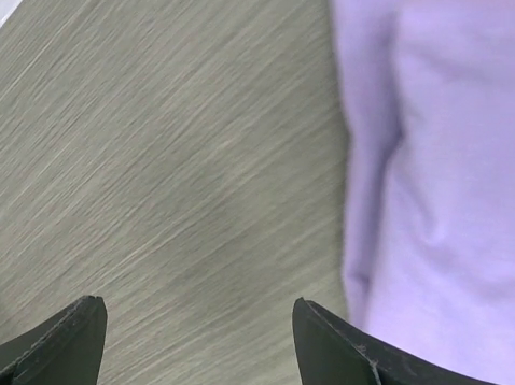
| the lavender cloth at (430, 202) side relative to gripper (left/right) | right |
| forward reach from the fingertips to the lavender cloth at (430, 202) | 0.06 meters |
